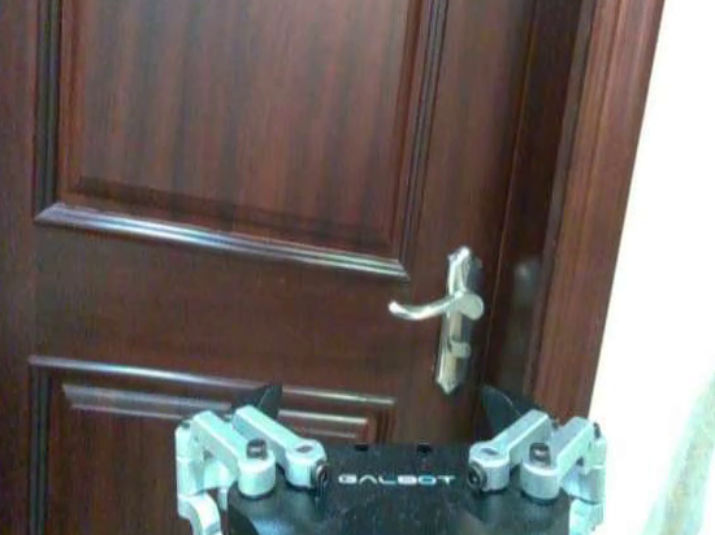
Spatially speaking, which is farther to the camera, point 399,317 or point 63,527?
point 63,527

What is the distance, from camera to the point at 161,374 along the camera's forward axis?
519 mm

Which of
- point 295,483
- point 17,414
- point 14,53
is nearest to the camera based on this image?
point 295,483

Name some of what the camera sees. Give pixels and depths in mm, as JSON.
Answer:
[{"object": "door handle", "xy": [446, 314], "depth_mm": 529}]

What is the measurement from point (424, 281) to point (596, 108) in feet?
0.784

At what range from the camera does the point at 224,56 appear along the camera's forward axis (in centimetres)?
48.2

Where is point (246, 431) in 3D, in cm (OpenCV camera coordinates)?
(-3.8, 4.2, 14.5)

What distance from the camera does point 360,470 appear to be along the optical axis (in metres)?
0.132

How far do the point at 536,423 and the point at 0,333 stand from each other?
1.934 ft

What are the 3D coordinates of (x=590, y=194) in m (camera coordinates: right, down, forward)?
(0.244, -0.058, 0.434)

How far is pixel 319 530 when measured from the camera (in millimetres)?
112

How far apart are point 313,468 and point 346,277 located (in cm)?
40.5

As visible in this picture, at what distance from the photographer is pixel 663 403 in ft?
1.635

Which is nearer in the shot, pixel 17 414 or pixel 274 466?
pixel 274 466

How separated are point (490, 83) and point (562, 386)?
0.281 metres

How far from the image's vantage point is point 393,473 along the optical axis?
0.428 ft

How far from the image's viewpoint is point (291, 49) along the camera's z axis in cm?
48.9

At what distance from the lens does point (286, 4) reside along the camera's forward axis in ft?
1.581
